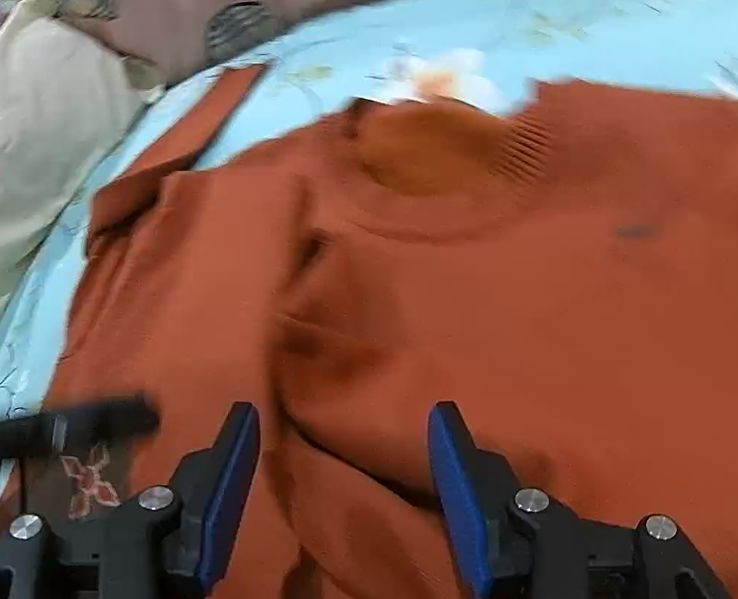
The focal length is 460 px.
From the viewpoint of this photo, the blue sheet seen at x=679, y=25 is 0.207 m away.
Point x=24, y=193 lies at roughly 0.460 m from the camera.
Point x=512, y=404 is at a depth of 0.150 m.
